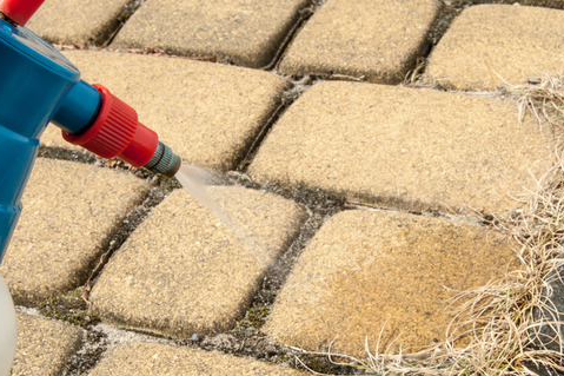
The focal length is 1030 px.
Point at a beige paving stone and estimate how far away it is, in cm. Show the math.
Location: (406, 147)
Endpoints: (265, 140), (552, 157)
Size in pixels = √((552 - 265)² + (157 - 140)²) = 288 px
Real size ≈ 16.0 cm
Distance from the camera = focal length × real size / size in pixels = 1030 × 16.0 / 288 = 57.2 cm
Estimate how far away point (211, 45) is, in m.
0.665
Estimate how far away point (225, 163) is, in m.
0.575
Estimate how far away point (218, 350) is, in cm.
47.8
